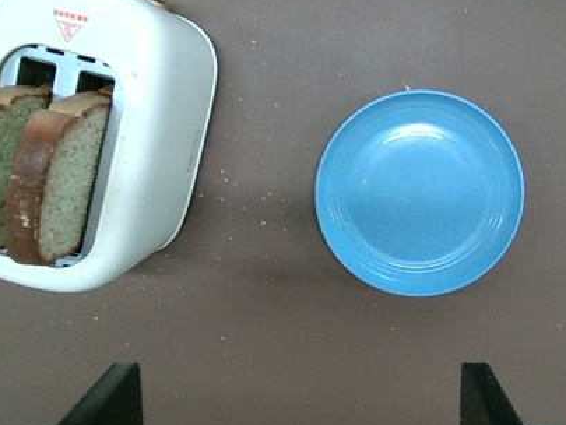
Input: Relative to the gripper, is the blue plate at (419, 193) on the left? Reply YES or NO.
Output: NO
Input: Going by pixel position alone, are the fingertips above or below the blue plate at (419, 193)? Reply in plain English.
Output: In the picture, the fingertips are below the blue plate at (419, 193).
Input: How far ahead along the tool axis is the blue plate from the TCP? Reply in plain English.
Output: The along-axis distance from the fingertips to the blue plate works out to 36.5 centimetres.
